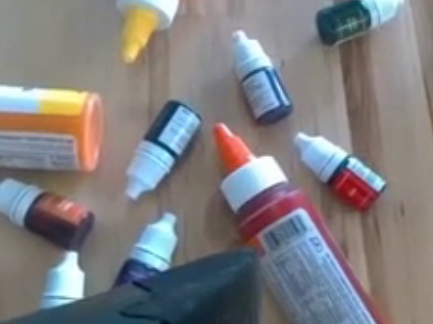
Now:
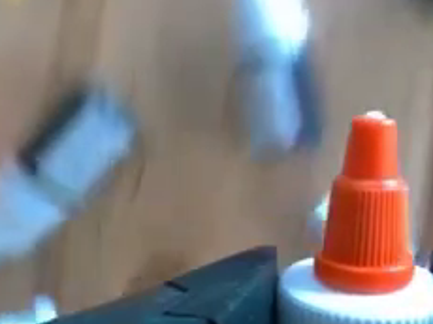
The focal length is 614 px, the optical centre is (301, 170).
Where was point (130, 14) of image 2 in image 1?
[182, 74]
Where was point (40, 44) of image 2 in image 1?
[141, 95]
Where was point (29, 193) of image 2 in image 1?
[154, 152]
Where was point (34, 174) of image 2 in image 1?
[156, 141]
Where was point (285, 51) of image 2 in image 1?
[263, 68]
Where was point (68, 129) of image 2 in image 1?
[170, 117]
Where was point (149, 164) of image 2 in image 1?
[206, 143]
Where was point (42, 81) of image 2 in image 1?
[145, 112]
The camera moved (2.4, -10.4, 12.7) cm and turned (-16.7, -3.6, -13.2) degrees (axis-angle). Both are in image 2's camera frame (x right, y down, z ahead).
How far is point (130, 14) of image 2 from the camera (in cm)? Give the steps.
Same point in image 1: (182, 74)
Lens distortion: small
Without the rotation = (182, 74) rotated by (16.7, 3.6, 13.2) degrees = (261, -144)
Parallax in y = -144 − 14 = -158 px
Pixels from centre = -144 − 170 = -314 px
Depth = (focal length × move down − pixels from centre × move ahead) ÷ parallax = (614 × (-10.4) − (-314) × 12.7) ÷ (-158) = (-6385.6 − (-3987.8)) ÷ (-158) = -2397.8 ÷ (-158) = 15.2 cm
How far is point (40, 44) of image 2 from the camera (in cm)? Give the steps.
Same point in image 1: (141, 95)
Lens distortion: small
Without the rotation = (141, 95) rotated by (16.7, 3.6, 13.2) degrees = (213, -129)
Parallax in x = 213 − 40 = 173 px
Pixels from centre = 213 − 301 = -88 px
Depth = (focal length × move right − pixels from centre × move ahead) ÷ parallax = (614 × 2.4 − (-88) × 12.7) ÷ 173 = (1473.6 − (-1117.6)) ÷ 173 = 2591.2 ÷ 173 = 15.0 cm
